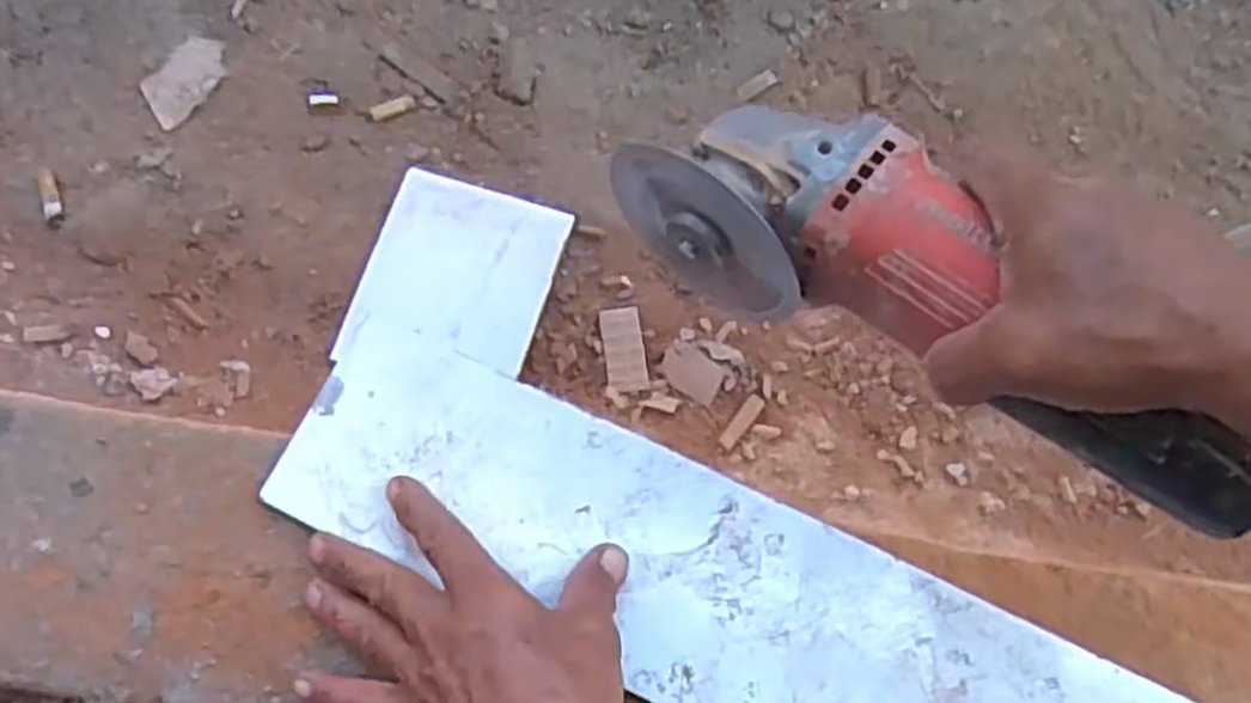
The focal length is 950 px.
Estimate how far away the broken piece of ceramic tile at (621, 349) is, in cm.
56.9
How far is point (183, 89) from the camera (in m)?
0.597
